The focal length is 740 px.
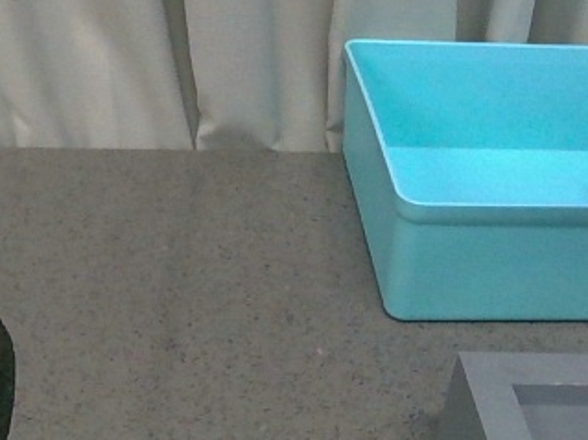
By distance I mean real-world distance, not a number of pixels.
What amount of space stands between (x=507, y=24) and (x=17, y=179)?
0.428 meters

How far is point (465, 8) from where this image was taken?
62.3cm

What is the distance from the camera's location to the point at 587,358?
365 mm

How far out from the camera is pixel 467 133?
671mm

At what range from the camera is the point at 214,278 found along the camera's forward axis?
1.687 feet

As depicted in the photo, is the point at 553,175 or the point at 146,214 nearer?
the point at 146,214

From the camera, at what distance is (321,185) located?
2.046 feet

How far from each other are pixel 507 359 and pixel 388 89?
0.330 meters

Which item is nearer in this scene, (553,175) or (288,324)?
(288,324)

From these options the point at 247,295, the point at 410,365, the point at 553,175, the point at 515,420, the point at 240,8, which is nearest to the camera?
the point at 515,420

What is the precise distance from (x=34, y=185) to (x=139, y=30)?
0.154m

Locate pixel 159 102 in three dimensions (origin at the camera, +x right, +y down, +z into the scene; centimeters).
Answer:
(-11.6, -10.1, 62.4)

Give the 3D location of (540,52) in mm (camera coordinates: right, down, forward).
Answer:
(208, -142, 633)

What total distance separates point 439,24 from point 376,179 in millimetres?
196

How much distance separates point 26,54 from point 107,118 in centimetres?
8.7

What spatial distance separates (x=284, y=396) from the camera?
432 mm

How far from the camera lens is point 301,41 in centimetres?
62.2

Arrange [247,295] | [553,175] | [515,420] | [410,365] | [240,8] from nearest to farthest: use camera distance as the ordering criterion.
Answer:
[515,420] → [410,365] → [247,295] → [240,8] → [553,175]

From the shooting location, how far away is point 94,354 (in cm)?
44.6

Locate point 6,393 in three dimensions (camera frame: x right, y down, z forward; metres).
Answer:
(-0.037, 0.022, 0.093)

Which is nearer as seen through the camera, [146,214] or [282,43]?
[146,214]

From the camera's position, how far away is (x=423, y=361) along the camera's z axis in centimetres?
46.5

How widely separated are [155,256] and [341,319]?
14.2cm
